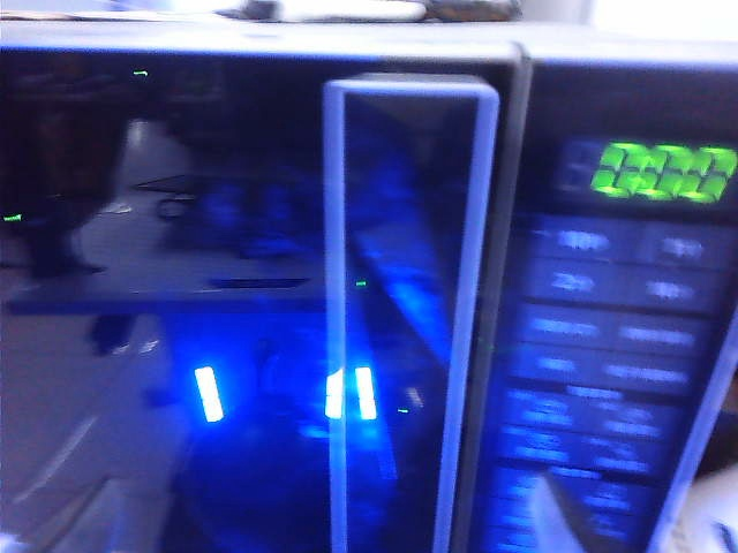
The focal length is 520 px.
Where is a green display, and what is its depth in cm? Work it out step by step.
Pixel: (657, 173)
Edges: (663, 200), (665, 143)
Span in pixels = sqrt((665 - 663)**2 + (200 - 143)**2) = 57 px
Physical span ~ 1.6 cm
Depth = focal length * physical span / span in pixels = 520 * 1.6 / 57 = 14.6 cm
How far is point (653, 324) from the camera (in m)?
0.167
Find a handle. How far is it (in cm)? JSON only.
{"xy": [460, 313], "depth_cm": 14.1}
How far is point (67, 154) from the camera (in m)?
0.177
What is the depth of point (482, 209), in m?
0.127
